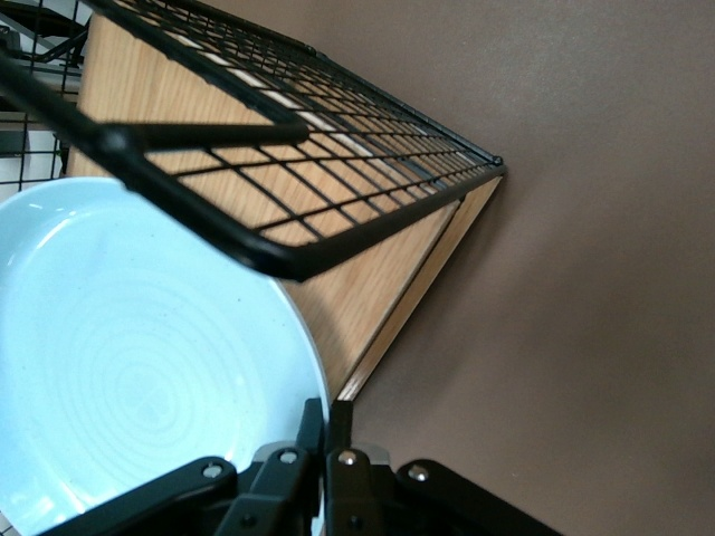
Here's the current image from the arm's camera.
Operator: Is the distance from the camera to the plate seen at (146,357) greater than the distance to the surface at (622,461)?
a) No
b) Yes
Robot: a
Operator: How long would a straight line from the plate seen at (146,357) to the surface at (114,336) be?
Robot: 1.7 centimeters
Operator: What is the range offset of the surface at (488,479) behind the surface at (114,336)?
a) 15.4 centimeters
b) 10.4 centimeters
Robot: a
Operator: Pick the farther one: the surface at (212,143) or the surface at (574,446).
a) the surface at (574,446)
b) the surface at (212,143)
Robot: a
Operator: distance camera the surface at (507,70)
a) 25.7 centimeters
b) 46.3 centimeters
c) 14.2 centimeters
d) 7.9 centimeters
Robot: a
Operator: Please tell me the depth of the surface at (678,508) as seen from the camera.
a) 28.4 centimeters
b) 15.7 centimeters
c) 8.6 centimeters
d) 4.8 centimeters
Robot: a
